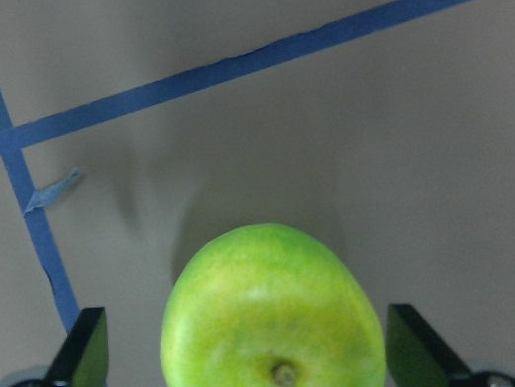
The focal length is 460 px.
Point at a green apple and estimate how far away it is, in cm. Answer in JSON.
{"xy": [266, 312], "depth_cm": 14.9}
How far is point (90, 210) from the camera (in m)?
0.204
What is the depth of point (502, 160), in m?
0.200
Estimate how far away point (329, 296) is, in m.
0.155
